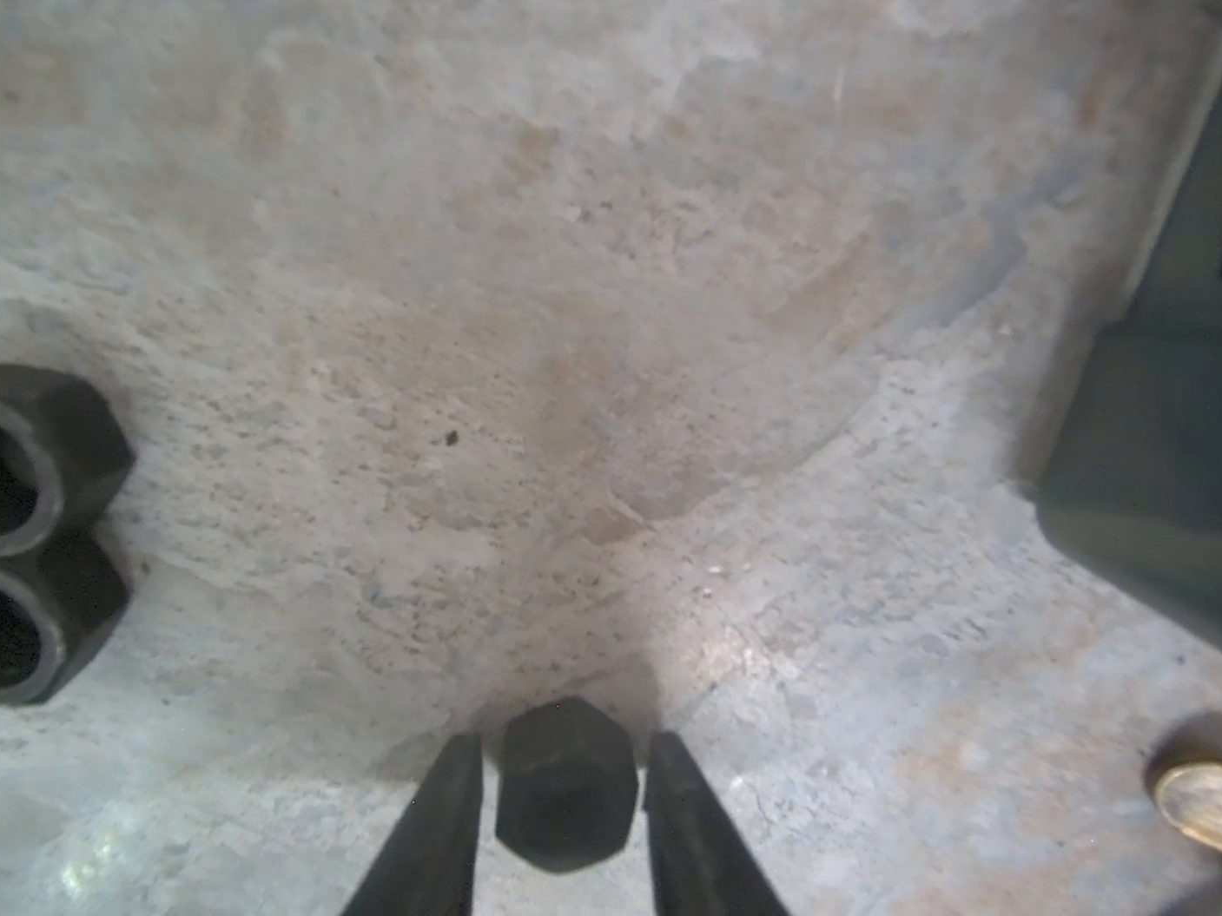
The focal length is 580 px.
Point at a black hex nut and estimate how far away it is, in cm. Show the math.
Pixel: (564, 785)
Endpoints: (499, 782), (639, 789)
Span in pixels = √((639 - 499)² + (789 - 782)²) = 140 px
Real span ≈ 2.1 cm
Distance from the camera = focal length · real span / span in pixels = 580 · 2.1 / 140 = 8.7 cm
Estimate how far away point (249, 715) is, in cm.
9.2
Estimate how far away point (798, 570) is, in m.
0.091
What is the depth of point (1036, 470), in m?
0.089
